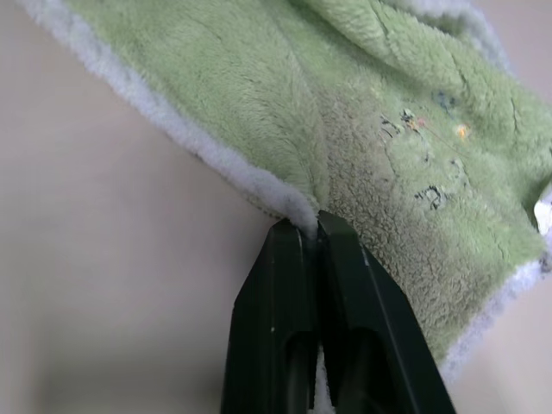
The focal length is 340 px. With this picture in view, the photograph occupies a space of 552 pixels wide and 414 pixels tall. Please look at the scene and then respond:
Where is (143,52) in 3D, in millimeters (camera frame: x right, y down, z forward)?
(-33, -39, 86)

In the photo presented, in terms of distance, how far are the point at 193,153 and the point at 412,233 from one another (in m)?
0.066

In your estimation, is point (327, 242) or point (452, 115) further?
point (452, 115)

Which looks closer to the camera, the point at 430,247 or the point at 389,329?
the point at 389,329

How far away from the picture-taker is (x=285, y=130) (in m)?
0.093

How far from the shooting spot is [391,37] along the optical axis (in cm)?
10.5

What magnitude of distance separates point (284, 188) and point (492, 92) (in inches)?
3.55

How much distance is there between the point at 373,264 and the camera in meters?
0.070

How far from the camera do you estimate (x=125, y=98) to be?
8.6cm

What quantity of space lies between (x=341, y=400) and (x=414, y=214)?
58 millimetres

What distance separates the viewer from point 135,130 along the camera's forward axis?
0.088 metres

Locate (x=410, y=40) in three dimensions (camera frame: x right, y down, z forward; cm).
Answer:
(4.3, -5.3, 10.7)

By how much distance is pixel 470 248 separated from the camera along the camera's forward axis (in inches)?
4.00

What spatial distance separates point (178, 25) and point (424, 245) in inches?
3.64

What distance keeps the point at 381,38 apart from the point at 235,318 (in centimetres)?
9.4

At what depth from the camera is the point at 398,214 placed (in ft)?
0.327

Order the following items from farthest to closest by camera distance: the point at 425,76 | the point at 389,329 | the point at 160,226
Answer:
the point at 425,76 > the point at 160,226 > the point at 389,329

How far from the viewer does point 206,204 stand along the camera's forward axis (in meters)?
0.091

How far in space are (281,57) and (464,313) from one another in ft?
0.299

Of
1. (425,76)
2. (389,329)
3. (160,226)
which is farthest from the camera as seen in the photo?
(425,76)

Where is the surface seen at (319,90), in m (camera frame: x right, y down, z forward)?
(0.014, -0.036, 0.106)

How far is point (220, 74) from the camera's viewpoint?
0.301ft

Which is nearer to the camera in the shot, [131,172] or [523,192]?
[131,172]
